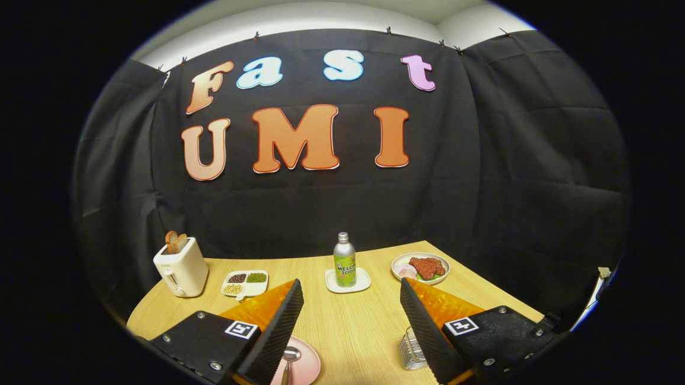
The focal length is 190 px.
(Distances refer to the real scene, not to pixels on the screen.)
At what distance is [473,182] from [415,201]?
1.232ft

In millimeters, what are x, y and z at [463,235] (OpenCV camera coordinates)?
(665, 262, 896)

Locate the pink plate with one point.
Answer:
[305, 369]

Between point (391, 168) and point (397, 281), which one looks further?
point (391, 168)

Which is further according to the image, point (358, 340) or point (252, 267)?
point (252, 267)

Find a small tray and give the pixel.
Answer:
(362, 282)

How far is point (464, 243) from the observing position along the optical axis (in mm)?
903

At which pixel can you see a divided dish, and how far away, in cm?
(245, 283), 51.0 cm

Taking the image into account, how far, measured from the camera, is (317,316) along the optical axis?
1.288ft

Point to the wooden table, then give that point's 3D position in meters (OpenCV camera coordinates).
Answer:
[351,331], at (0.016, 0.360, 0.332)

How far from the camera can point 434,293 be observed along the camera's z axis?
103 millimetres

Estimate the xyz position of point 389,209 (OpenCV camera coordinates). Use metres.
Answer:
(0.210, 0.084, 0.851)

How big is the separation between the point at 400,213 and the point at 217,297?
32.74 inches

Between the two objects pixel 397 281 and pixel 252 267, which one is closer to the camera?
pixel 397 281

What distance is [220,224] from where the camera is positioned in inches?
30.88

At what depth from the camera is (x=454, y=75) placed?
2.630ft

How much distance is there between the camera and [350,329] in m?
0.34

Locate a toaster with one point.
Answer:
[182,269]

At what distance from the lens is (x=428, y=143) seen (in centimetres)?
84.0

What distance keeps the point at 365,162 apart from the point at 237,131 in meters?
0.60

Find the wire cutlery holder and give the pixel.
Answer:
[412,352]

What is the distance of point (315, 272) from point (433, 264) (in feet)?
1.31

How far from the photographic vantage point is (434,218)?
88.3 cm
